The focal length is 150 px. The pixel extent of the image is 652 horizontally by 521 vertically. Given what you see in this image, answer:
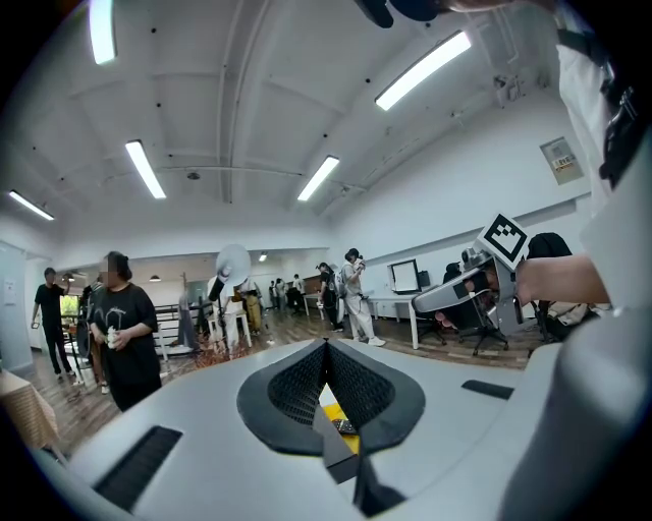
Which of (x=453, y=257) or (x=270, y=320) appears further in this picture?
(x=270, y=320)

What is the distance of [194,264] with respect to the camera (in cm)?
500.4

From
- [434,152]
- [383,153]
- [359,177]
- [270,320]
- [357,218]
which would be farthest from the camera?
[270,320]

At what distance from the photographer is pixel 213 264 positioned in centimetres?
547.2

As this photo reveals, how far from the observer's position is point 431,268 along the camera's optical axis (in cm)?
248.8

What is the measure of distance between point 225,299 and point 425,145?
4.49 m

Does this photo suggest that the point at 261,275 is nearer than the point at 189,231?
No

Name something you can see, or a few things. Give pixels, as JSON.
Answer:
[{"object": "remote", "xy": [345, 424]}, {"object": "container", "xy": [331, 404]}]

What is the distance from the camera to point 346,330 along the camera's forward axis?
325.9 centimetres

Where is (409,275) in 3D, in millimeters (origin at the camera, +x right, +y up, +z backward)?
(1199, -181, -2055)

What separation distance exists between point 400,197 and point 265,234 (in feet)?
10.28

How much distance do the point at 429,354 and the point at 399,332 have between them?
3.192 feet

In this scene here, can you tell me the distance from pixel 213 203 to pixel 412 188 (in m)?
4.33

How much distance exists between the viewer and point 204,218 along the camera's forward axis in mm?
2923

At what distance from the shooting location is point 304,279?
5.87 metres

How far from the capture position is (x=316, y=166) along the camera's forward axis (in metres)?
2.75

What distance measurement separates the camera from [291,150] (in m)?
2.36

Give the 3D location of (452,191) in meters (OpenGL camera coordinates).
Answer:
(2.087, 1.167, -1.974)
